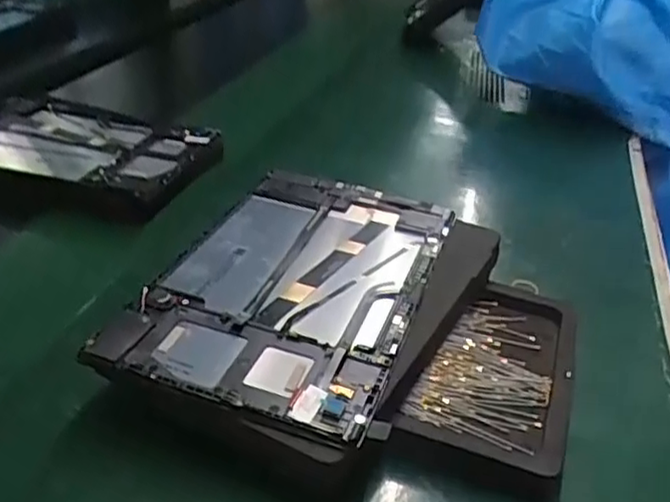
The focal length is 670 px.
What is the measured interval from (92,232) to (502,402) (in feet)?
1.166

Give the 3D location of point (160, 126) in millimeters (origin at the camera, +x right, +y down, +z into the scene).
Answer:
(-631, -450, 2416)

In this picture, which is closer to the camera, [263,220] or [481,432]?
[481,432]

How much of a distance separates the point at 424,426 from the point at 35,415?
212 mm

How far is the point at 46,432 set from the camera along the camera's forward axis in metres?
0.352

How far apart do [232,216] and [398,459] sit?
20.2cm

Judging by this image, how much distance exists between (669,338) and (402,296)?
0.203 meters

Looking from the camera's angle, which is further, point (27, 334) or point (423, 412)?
point (27, 334)

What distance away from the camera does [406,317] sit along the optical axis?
1.251 ft

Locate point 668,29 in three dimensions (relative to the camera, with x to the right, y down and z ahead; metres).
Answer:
(0.335, -0.223, 0.670)

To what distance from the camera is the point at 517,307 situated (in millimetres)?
452

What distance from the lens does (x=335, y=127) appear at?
1.419 meters

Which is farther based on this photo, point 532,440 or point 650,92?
point 650,92

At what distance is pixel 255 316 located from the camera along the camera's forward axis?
37.1 cm

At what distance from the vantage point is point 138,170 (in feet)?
1.892

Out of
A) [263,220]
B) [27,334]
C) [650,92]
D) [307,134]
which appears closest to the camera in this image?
[263,220]

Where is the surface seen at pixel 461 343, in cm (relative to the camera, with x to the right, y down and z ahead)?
(7.8, 5.7, 41.2)

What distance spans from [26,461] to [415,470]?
0.197 m

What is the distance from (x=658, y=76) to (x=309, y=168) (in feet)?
3.256

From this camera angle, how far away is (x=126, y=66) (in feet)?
7.156

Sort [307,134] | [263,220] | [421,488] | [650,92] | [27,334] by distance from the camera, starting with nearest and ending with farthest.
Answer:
[421,488] → [263,220] → [27,334] → [650,92] → [307,134]

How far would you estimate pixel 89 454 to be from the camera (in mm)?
337

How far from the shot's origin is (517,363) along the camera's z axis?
1.320 ft
